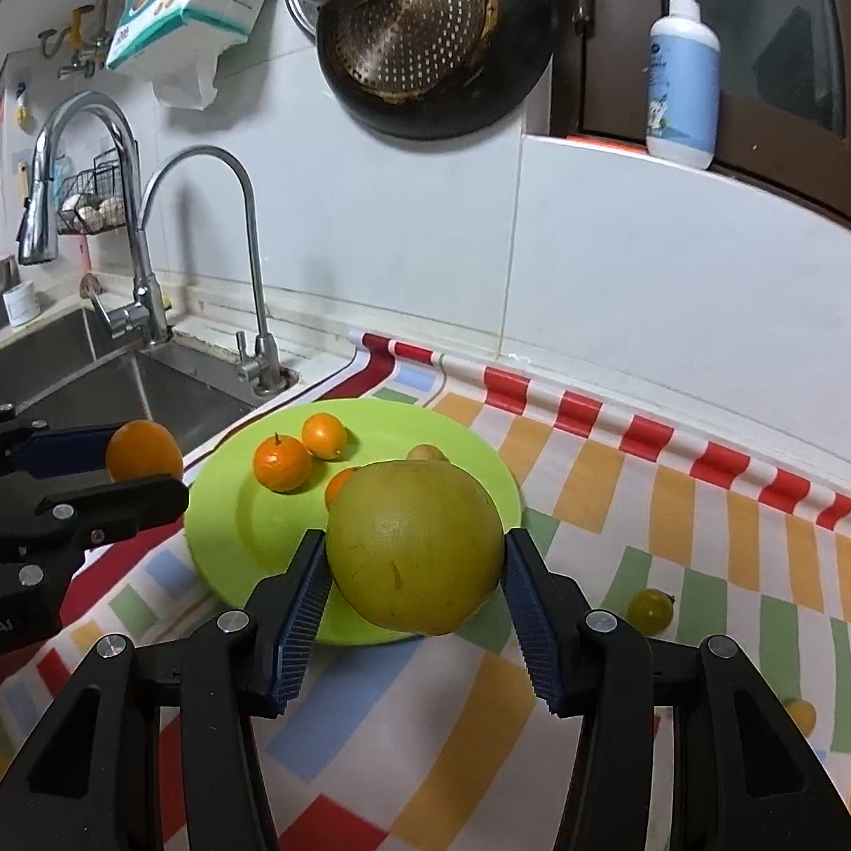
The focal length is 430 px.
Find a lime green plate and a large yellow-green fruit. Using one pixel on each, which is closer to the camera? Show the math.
Lime green plate: pixel (244, 529), depth ~ 25.4 cm
Large yellow-green fruit: pixel (415, 533), depth ~ 9.8 cm
Compare the depths: 9.8 < 25.4
Closer to the camera: large yellow-green fruit
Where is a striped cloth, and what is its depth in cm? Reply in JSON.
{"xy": [462, 742], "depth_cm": 16.1}
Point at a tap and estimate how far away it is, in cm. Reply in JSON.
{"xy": [260, 368], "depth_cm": 42.0}
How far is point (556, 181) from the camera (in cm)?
29.2
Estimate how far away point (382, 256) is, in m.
0.412
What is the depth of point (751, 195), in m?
0.213
